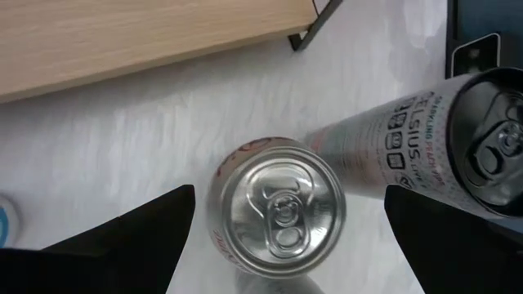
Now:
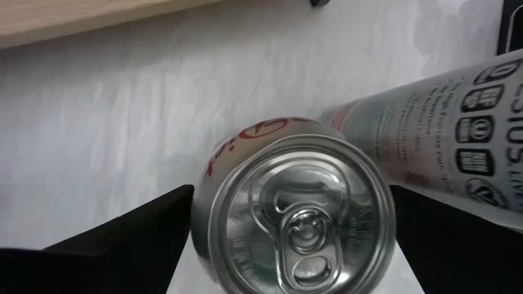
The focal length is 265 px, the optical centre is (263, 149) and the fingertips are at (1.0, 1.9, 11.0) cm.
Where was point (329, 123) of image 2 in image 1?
[311, 142]
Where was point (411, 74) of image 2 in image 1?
[377, 98]
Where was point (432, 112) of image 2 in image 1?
[373, 131]
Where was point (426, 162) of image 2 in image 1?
[372, 165]
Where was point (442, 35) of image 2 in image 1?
[401, 66]
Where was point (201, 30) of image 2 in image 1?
[204, 72]
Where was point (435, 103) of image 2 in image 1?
[374, 125]
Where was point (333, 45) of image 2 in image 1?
[312, 80]
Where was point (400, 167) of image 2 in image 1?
[358, 171]
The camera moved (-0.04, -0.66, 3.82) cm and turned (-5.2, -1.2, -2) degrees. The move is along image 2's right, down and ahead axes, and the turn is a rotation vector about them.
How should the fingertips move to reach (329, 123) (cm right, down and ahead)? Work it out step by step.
Same point in image 1: (311, 142)
Lens distortion: small, but the parallax is too slight for a reliable depth
Estimated depth ≈ 18.3 cm
Right of the camera = (x - centre x) · depth / focal length = (329 - 263) · 18.3 / 265 = 4.6 cm
Down from the camera = (y - centre y) · depth / focal length = (123 - 149) · 18.3 / 265 = -1.8 cm
From the fingertips = (right, down, depth) - fingertips = (4.6, -1.8, 18.3) - (1.0, 1.9, 11.0) = (3.6, -3.7, 7.3) cm
Between the fingers? no
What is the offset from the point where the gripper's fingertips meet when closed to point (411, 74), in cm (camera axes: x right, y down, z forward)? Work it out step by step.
Same point in image 1: (377, 98)
Lens distortion: small
Without the rotation = (377, 98) rotated by (5.2, 1.2, 2) degrees = (388, 76)
Disparity in x = 388 - 411 = -23 px
Pixels from centre = 388 - 263 = 125 px
Depth = (focal length · move right - pixels from centre · move ahead) / disparity = (265 · (-0.04) - 125 · 3.82) / (-23) = (-10.6 - 477.5) / (-23) = -488.1 / (-23) = 21.2 cm
Right of the camera = (x - centre x) · depth / focal length = (411 - 263) · 21.2 / 265 = 11.8 cm
Down from the camera = (y - centre y) · depth / focal length = (74 - 149) · 21.2 / 265 = -6.0 cm
From the fingertips = (right, down, depth) - fingertips = (11.8, -6.0, 21.2) - (1.0, 1.9, 11.0) = (10.8, -7.9, 10.2) cm
Between the fingers? no
